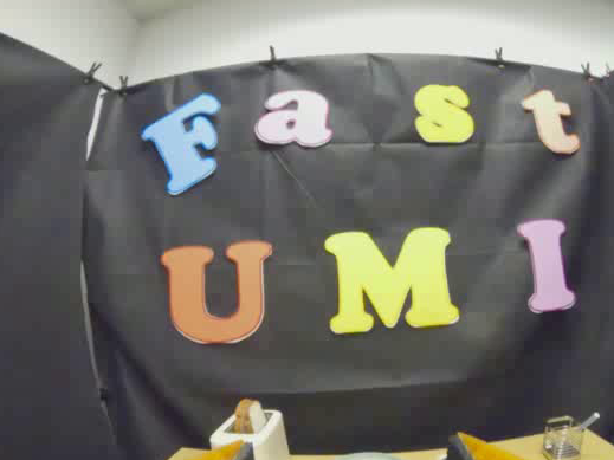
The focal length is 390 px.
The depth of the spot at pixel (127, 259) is 41 inches.
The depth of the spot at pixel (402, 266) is 39 inches.
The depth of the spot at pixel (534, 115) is 43 inches.
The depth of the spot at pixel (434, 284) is 38 inches.
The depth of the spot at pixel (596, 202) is 38 inches.
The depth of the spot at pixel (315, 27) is 51 inches.
